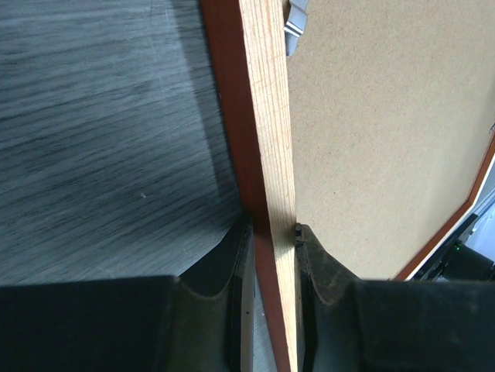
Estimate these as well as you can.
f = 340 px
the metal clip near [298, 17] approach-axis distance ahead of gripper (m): 0.031
